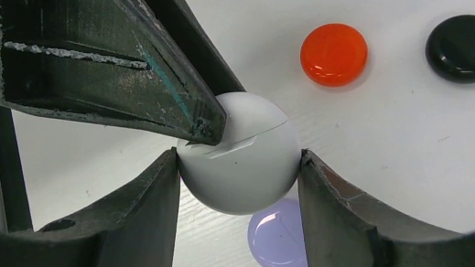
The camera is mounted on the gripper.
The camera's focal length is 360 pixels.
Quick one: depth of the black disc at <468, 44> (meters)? roughly 0.236 meters
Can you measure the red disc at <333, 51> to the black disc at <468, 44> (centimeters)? roughly 8.8 centimeters
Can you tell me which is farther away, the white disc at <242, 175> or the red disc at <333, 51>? the red disc
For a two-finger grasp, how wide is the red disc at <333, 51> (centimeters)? roughly 4.7 centimeters
